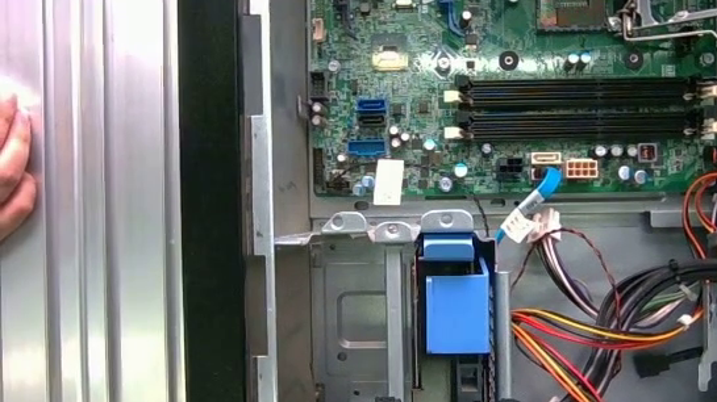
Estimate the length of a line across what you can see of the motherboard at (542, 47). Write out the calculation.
Actual size ~ 24.3 cm
Endpoints: (311, 47), (716, 47)
Size in the image = 716 - 311 = 405 px
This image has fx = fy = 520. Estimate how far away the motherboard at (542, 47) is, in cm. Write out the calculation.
Depth = focal length * actual size / size in the image = 520 * 24.3 / 405 = 31.2 cm
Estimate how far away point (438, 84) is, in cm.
31.3
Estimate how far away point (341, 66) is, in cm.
31.4
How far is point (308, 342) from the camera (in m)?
0.313
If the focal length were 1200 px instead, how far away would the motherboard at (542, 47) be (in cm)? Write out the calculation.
Depth = focal length * actual size / size in the image = 1200 * 24.3 / 405 = 72.0 cm
